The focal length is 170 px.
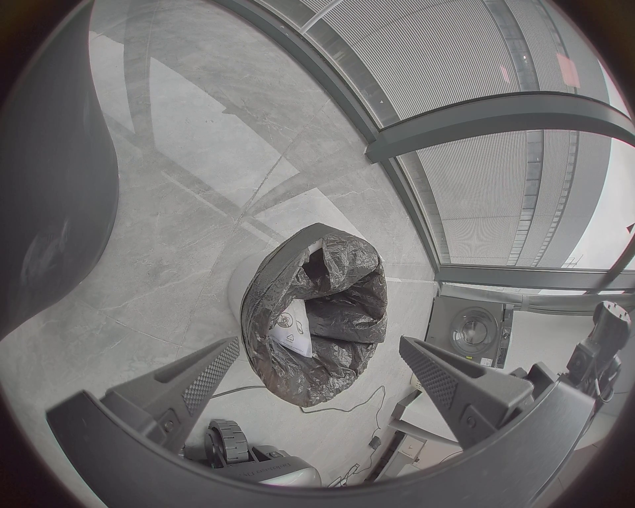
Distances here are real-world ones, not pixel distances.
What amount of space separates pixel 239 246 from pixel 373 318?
0.986 feet

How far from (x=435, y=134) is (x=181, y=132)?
75.2 centimetres

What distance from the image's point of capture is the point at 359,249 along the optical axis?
0.214 meters

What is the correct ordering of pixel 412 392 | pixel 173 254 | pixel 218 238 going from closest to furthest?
pixel 173 254
pixel 218 238
pixel 412 392

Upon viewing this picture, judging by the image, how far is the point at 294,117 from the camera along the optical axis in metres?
0.425

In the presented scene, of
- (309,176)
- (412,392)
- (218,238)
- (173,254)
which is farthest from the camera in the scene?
(412,392)

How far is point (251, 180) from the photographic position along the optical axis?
0.359 m

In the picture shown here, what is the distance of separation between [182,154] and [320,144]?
40.2cm

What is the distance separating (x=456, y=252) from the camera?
1241 millimetres

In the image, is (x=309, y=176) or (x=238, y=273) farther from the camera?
(x=309, y=176)

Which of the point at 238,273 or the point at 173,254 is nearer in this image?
the point at 173,254

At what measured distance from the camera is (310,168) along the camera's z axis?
1.545 feet

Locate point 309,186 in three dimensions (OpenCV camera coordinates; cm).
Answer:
(-2.5, -19.8, 47.1)

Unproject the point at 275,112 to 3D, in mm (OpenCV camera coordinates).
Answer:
(-116, -396, 383)

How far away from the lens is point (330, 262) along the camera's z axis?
17.1cm

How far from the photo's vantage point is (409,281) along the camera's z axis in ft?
3.357

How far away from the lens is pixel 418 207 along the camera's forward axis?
39.28 inches

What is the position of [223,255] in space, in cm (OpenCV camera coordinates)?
(-19.4, 0.1, 32.9)

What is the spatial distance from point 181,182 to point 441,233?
1.490m

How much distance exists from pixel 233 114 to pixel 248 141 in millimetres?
81

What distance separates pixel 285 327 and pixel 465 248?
1.540 metres

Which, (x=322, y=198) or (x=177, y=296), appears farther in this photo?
(x=322, y=198)

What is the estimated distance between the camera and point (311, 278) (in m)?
0.169
